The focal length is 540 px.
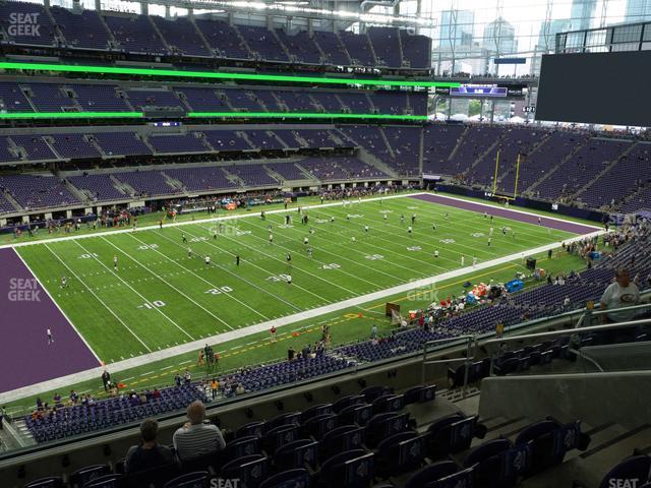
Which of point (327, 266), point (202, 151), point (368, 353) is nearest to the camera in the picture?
point (368, 353)

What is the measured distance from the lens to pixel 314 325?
26703 mm

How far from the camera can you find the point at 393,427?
295 inches

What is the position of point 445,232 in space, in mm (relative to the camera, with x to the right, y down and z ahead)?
(9927, -972, 45156)

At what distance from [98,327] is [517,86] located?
2539 inches

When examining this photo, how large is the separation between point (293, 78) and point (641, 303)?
6724 cm

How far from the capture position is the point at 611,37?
27.2 meters

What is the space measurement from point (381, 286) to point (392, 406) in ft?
77.9

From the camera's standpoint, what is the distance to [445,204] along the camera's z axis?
188ft

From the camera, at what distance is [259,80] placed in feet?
237

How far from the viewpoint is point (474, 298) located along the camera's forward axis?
2930cm

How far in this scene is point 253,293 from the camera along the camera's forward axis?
101 feet

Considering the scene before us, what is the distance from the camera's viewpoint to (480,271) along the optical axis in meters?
35.0

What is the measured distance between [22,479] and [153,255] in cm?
3036

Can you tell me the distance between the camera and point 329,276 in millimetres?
33812

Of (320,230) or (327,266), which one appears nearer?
(327,266)

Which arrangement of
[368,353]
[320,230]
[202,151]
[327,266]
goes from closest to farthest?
1. [368,353]
2. [327,266]
3. [320,230]
4. [202,151]

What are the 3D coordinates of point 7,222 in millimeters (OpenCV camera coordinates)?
(-25560, -1759, 43719)

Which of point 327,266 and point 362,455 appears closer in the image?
point 362,455

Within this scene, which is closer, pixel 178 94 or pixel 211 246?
pixel 211 246

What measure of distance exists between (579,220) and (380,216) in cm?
1877

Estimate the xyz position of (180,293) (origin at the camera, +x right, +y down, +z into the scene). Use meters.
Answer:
(-8.10, 2.76, 30.38)

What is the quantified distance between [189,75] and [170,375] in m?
51.4
